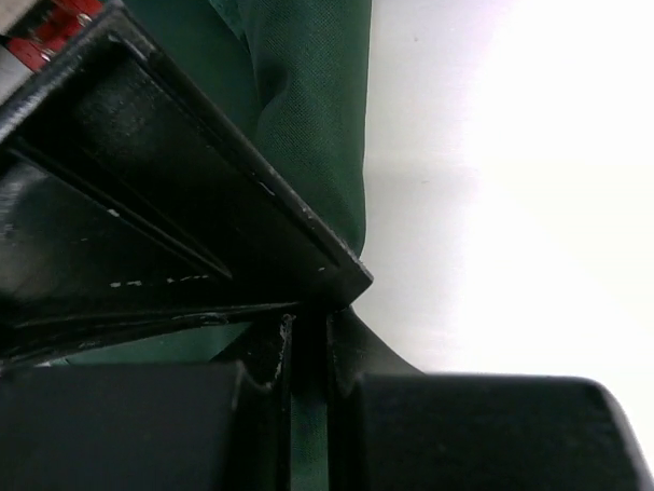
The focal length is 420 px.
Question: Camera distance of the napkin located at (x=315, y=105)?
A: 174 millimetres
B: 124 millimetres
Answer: B: 124 millimetres

